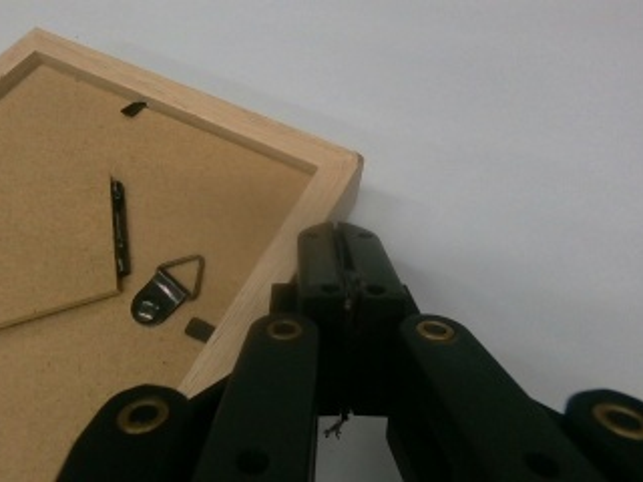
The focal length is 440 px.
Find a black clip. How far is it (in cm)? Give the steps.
Location: (161, 296)
Edge pixels: (132, 313), (203, 264)
Span in the image = √((203 - 132)² + (313 - 264)²) = 86 px
True span ≈ 1.8 cm
Depth = focal length × true span / span in the image = 440 × 1.8 / 86 = 9.2 cm
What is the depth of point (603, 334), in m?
0.123
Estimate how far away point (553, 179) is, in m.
0.148
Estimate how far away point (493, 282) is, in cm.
13.1
